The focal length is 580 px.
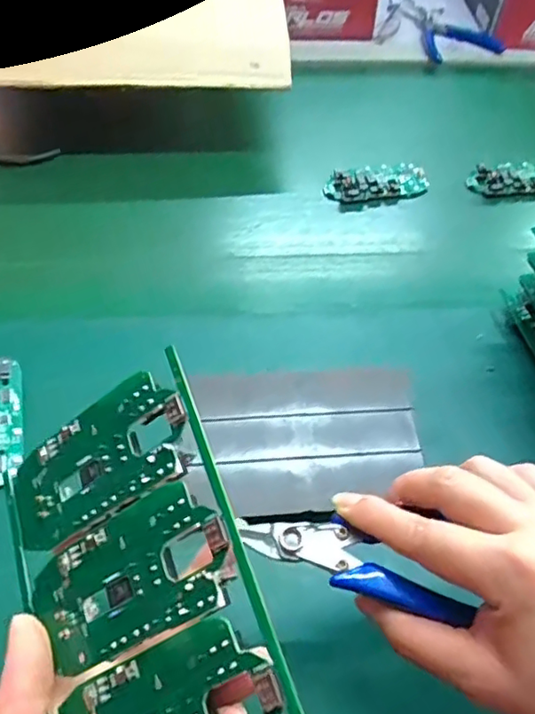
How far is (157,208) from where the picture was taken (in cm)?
54.6

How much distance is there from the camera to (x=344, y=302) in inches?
17.68

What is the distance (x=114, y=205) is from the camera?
0.549 meters

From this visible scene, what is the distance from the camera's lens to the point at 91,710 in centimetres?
20.9

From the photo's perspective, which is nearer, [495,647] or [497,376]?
[495,647]

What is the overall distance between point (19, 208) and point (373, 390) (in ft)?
1.214

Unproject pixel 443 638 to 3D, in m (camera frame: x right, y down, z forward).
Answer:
(0.069, 0.111, 0.229)

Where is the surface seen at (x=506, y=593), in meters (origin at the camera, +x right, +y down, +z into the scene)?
(0.086, 0.085, 0.208)

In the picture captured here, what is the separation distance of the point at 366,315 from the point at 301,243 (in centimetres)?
9.6

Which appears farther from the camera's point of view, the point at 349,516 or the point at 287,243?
the point at 287,243

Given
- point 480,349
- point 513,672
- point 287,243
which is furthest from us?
point 287,243

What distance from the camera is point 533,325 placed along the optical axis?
429 millimetres

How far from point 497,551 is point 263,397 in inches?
7.84

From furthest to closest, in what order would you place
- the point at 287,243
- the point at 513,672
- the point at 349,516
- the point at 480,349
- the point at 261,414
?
the point at 287,243, the point at 480,349, the point at 261,414, the point at 349,516, the point at 513,672

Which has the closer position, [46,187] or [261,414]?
[261,414]

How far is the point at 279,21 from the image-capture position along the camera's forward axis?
0.523 m

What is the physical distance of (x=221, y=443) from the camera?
366 millimetres

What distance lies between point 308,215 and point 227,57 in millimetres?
157

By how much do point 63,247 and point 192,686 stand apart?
43.1 cm

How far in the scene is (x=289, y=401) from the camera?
38.2 centimetres

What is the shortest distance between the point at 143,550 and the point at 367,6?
0.679m

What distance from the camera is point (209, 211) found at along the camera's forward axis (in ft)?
1.764

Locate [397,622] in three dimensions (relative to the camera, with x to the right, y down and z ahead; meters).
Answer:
(0.054, 0.109, 0.240)
